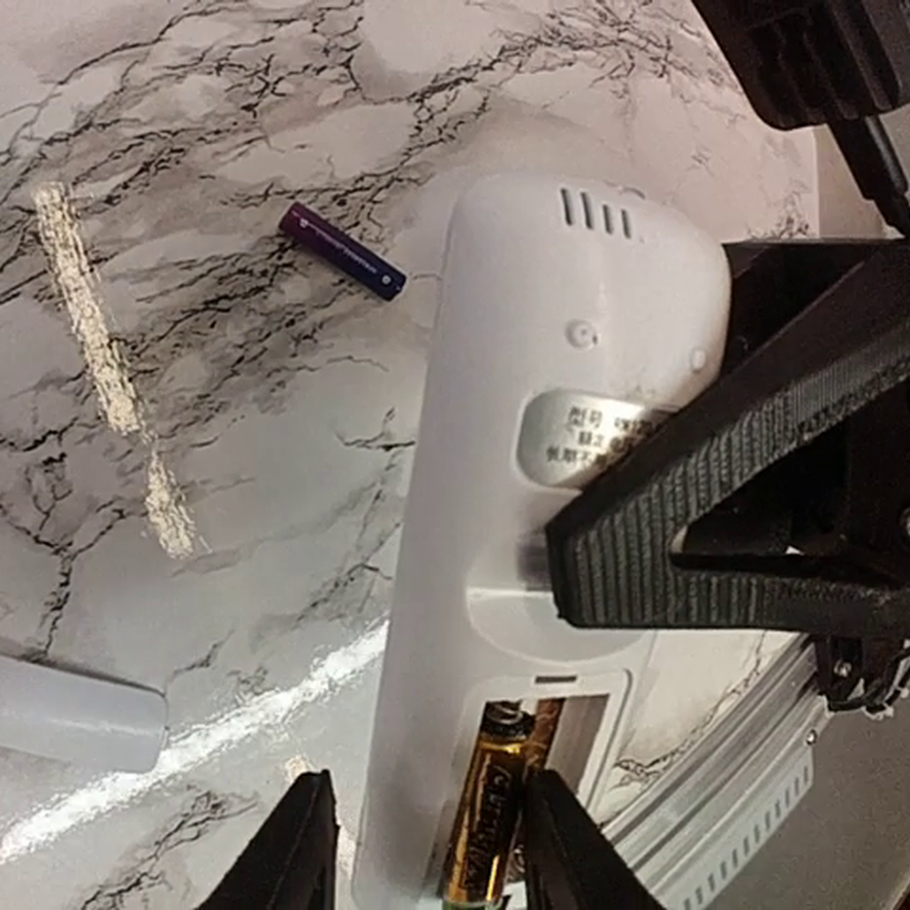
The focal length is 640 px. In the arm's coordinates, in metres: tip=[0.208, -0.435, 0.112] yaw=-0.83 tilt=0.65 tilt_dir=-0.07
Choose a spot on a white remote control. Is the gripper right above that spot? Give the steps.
White remote control: at (505, 474)
Spot straight below the gripper: (426, 799)
Offset right in the picture ≈ 0.004 m
Offset up in the picture ≈ 0.052 m
Picture right, in the arm's axes = (cos(yaw), sin(yaw)) = (cos(-0.83), sin(-0.83)) = (0.675, -0.738)
Picture up, in the arm's axes = (-sin(yaw), cos(yaw)) = (0.738, 0.675)
Move = offset right × picture right + offset up × picture up = 0.004 × (0.675, -0.738) + 0.052 × (0.738, 0.675) = (0.041, 0.032) m
New position = tip + move = (0.208, -0.435) + (0.041, 0.032) = (0.249, -0.403) m
Length of the move = √(0.041² + 0.032²) = 0.052 m
Lined up (within 0.02 m)? 0.052 ≥ 0.02, so no
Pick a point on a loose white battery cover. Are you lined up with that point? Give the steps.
Loose white battery cover: at (63, 708)
Spot straight below the gripper: (426, 799)
Offset right in the picture ≈ -0.063 m
Offset up in the picture ≈ -0.011 m (measured in the arm's xy plane; from this camera angle, the point appears above the landing spot)
Picture right, in the arm's axes = (cos(yaw), sin(yaw)) = (cos(-0.83), sin(-0.83)) = (0.675, -0.738)
Picture up, in the arm's axes = (-sin(yaw), cos(yaw)) = (0.738, 0.675)
Move = offset right × picture right + offset up × picture up = -0.063 × (0.675, -0.738) + (-0.011) × (0.738, 0.675) = (-0.051, 0.039) m
New position = tip + move = (0.208, -0.435) + (-0.051, 0.039) = (0.157, -0.396) m
Length of the move = √((-0.051)² + 0.039²) = 0.064 m
Lined up (within 0.02 m)? 0.064 ≥ 0.02, so no
